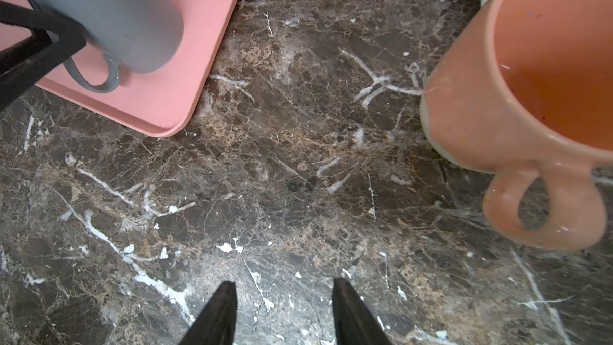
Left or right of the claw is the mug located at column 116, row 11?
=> Left
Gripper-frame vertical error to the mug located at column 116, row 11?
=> Up: 10.5 cm
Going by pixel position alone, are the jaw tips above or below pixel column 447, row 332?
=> Above
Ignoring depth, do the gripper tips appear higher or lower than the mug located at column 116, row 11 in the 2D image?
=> Lower
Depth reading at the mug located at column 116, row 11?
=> 18.3 cm
